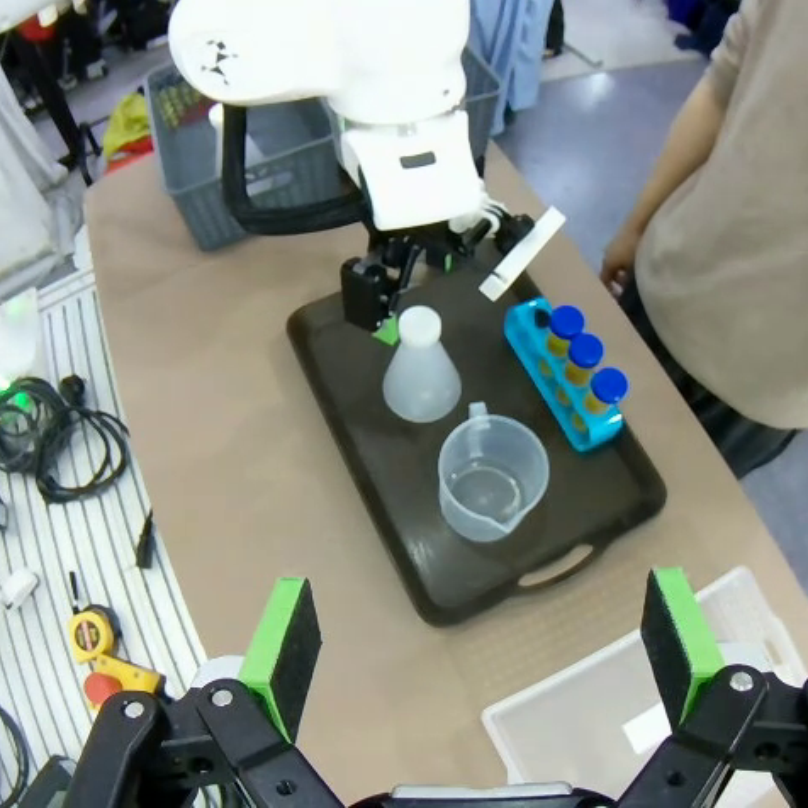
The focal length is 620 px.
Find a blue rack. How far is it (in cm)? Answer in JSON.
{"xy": [589, 430], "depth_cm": 61.0}
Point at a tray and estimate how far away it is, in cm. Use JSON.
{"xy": [603, 493], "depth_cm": 64.1}
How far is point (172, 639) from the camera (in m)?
0.673
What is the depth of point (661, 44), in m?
2.525
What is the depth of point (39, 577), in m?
0.678
